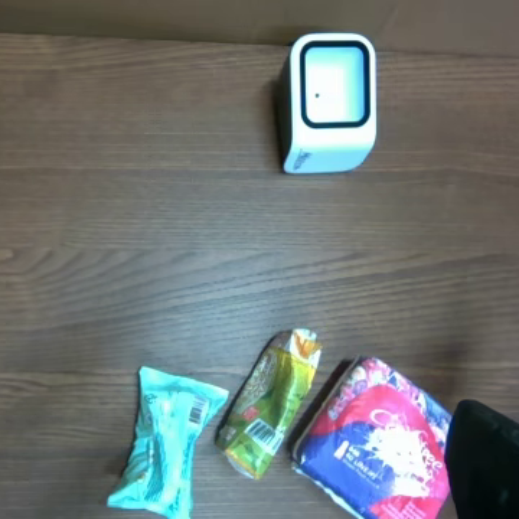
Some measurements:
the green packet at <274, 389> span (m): 0.137
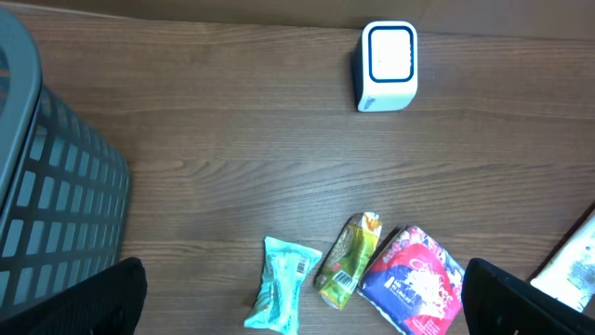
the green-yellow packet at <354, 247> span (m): 0.136
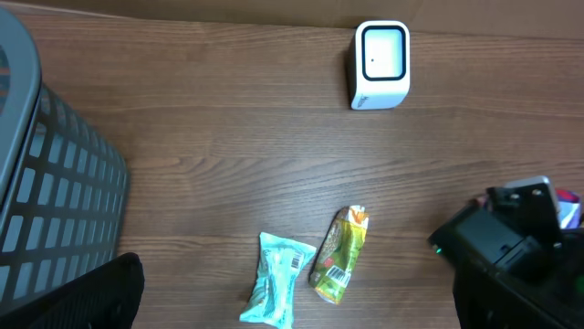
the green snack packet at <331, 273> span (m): 0.135
